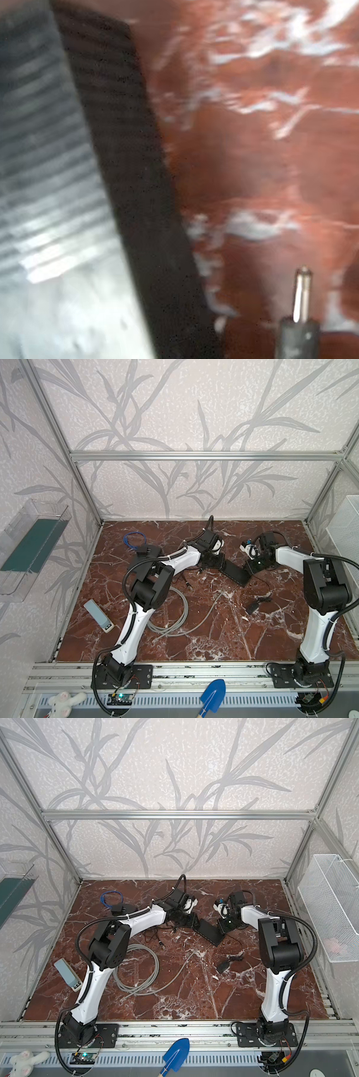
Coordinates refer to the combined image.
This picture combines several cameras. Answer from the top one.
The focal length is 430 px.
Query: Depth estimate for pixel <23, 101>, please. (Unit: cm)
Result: 9.7
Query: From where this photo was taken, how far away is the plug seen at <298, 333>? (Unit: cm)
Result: 8.1
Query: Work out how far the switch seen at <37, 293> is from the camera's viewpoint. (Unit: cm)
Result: 9.8
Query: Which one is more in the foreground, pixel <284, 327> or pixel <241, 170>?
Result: pixel <284, 327>
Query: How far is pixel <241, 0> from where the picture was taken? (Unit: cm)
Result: 10.1
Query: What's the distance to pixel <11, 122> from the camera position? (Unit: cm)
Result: 9.8
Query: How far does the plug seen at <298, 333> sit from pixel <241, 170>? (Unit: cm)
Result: 3.9
